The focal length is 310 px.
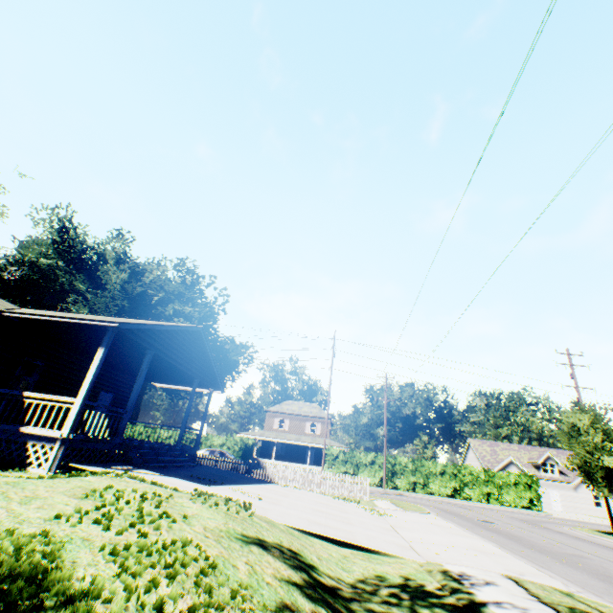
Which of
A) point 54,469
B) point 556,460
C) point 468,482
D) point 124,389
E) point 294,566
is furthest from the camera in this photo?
point 556,460

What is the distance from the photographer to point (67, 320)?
1015cm

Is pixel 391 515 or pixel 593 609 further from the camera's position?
pixel 391 515

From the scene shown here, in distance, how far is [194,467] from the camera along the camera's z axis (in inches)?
585

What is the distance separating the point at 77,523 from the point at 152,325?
862cm

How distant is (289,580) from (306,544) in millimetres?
2817

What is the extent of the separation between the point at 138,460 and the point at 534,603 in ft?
39.0

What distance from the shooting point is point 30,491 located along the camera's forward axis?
16.4 feet

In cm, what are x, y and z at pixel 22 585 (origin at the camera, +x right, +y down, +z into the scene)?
(-217, 214, 234)

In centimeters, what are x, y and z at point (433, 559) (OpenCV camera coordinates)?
(319, 637, 771)

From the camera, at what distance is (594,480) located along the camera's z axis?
18250mm

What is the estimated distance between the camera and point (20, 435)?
9148mm

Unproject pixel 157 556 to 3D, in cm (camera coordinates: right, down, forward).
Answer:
(-169, 285, 349)

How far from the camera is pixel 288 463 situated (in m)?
43.3

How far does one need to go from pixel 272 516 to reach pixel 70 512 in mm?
5569

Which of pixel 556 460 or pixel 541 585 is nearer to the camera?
pixel 541 585

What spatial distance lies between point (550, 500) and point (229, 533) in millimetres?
51964

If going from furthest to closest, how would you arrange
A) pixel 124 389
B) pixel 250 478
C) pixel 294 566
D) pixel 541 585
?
pixel 124 389 > pixel 250 478 > pixel 541 585 > pixel 294 566

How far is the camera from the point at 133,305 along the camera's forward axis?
56812 mm

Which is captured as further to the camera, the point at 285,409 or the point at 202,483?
the point at 285,409

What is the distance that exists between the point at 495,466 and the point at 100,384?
4700 centimetres

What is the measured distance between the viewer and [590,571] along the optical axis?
8805 mm

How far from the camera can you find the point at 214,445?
36469 mm
